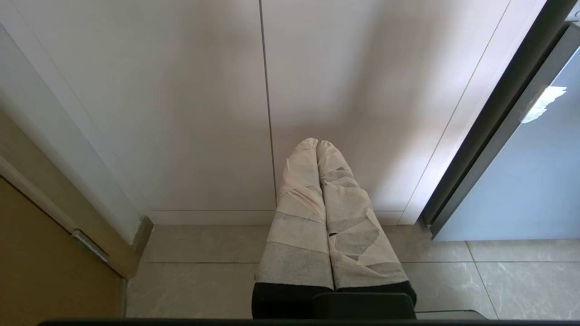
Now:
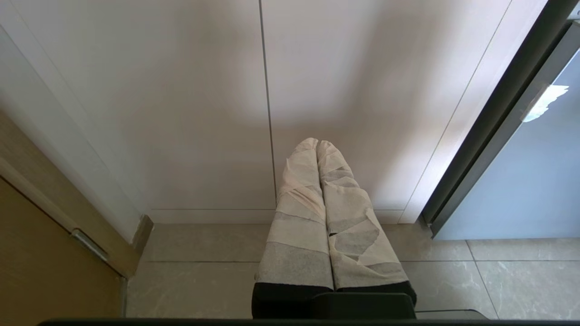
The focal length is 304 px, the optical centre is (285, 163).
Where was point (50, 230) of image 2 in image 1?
[50, 231]
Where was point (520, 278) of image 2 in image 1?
[520, 279]
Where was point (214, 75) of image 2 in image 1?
[215, 76]
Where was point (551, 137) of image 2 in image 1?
[550, 138]
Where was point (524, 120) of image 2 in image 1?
[523, 121]
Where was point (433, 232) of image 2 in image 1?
[433, 234]
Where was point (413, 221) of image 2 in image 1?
[413, 222]
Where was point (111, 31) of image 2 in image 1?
[112, 32]
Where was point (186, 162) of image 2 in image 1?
[187, 163]
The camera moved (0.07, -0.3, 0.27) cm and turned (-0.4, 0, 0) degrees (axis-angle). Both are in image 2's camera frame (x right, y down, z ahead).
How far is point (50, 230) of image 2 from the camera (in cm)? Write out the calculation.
Same point in image 1: (50, 231)
Lens distortion: small
Without the rotation = (50, 231) rotated by (0.4, 0, 0) degrees = (50, 229)
Disparity in y = 229 - 230 = -1 px, too small to triangulate
Estimated depth ~ 68.7 cm
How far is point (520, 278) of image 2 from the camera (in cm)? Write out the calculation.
Same point in image 1: (520, 279)
Lens distortion: small
Without the rotation = (520, 279) rotated by (0.4, 0, 0) degrees = (519, 277)
Disparity in x = 519 - 520 = -1 px, too small to triangulate
Estimated depth ~ 104.2 cm
